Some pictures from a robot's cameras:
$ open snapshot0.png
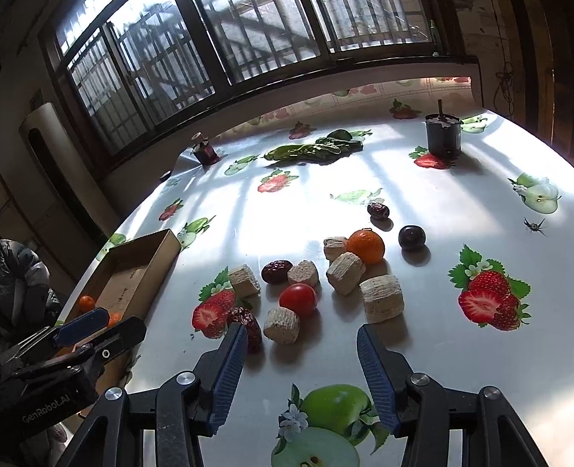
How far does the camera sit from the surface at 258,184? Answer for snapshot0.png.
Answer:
Approximately 45.9 cm.
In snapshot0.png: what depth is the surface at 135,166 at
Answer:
160.5 cm, roughly.
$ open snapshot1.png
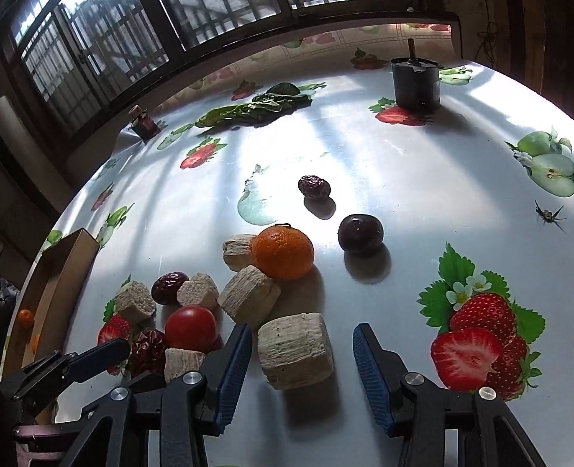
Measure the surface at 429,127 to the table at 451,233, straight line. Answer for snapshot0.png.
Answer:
The distance is about 20.5 cm.
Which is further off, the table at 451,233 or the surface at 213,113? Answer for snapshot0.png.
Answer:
I'd go with the surface at 213,113.
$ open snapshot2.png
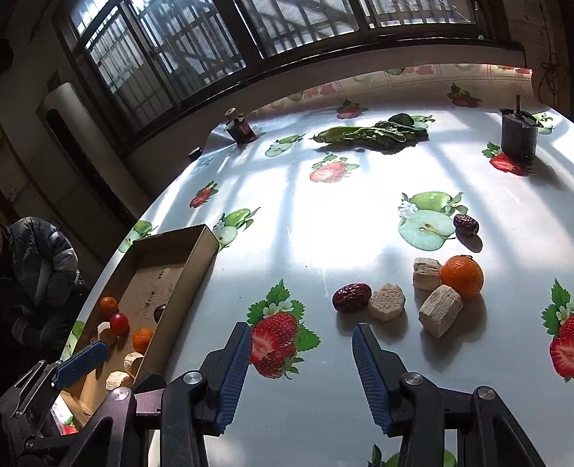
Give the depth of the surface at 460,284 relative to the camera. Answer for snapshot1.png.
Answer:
The surface at 460,284 sits about 11.6 cm away.
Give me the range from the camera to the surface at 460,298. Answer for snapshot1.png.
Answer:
Somewhere near 11.1 cm.
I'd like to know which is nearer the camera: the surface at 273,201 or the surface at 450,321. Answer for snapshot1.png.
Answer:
It looks like the surface at 450,321 is nearer.
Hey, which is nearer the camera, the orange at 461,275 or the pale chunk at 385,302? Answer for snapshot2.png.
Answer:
The orange, by the look of it.
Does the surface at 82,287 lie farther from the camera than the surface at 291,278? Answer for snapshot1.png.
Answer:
yes
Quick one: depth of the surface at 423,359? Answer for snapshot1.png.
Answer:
Approximately 9.9 cm.
